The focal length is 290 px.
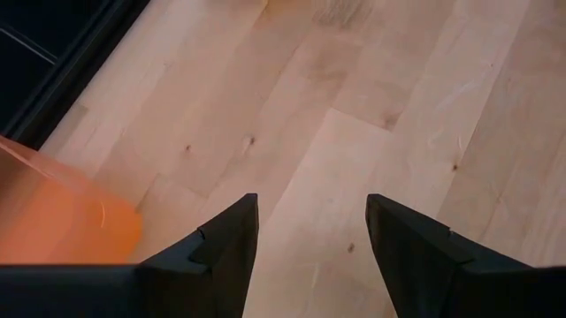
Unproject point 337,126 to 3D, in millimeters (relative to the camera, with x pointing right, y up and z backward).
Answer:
(37, 25, -206)

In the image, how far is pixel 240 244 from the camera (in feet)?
0.267

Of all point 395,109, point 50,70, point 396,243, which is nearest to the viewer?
point 396,243

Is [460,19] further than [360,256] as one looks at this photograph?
Yes

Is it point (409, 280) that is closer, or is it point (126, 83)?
point (409, 280)

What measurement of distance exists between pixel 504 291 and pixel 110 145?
263 millimetres

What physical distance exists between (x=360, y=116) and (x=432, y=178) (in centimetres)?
6.4

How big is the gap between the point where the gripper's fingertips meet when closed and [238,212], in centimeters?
3.3

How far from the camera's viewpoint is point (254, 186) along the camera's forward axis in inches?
8.03

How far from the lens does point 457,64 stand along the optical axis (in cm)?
20.4

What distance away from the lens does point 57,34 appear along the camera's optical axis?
10.24 inches

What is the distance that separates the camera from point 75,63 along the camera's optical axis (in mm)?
244

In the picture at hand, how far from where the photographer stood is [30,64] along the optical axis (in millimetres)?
257

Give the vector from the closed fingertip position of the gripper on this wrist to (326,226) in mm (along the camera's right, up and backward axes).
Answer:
(17, -23, -78)

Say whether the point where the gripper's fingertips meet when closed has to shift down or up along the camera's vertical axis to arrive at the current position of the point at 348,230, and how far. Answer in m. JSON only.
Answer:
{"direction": "down", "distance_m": 0.025}

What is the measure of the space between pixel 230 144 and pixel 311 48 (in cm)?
10.1

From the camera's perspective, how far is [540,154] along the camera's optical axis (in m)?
0.178

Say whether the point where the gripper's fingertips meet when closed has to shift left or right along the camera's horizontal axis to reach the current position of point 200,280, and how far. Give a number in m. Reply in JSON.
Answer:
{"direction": "left", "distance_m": 0.027}

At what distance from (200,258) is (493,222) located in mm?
182

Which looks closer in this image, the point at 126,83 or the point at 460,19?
the point at 460,19

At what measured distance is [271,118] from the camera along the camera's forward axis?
217 mm

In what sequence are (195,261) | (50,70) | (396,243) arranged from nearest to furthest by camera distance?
(195,261)
(396,243)
(50,70)

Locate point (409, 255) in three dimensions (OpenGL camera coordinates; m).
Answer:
(0.033, -0.025, -0.074)

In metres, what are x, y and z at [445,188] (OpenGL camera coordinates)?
(0.102, -0.017, -0.182)

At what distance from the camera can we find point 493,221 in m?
0.172

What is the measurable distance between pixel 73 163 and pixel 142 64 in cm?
10.3

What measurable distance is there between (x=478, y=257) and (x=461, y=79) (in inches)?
7.12
